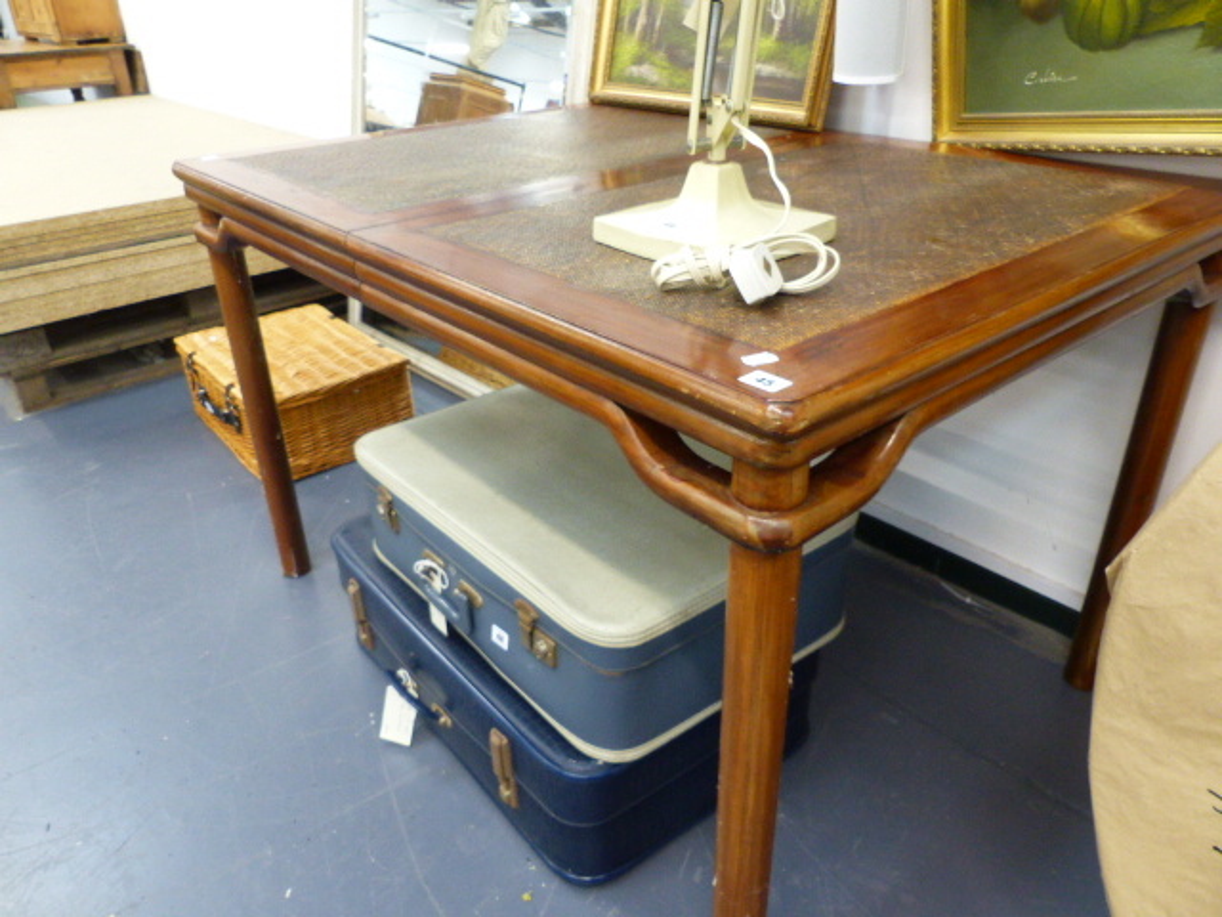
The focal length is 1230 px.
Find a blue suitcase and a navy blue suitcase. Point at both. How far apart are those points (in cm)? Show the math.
Blue suitcase: pixel (569, 566), depth ≈ 139.3 cm
Navy blue suitcase: pixel (527, 747), depth ≈ 145.4 cm
Offset across the image ≈ 22.5 cm
Depth offset = 145.4 - 139.3 = 6.1 cm
Total distance = √(offset across the image² + depth offset²) = √(22.5² + 6.1²) = 23.3 cm
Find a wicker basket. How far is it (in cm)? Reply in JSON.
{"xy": [302, 386], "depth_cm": 224.5}
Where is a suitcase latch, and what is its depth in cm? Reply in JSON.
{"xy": [503, 767], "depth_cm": 150.8}
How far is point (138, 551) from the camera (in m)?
2.13
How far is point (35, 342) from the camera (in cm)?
255.0
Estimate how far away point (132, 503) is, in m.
2.28
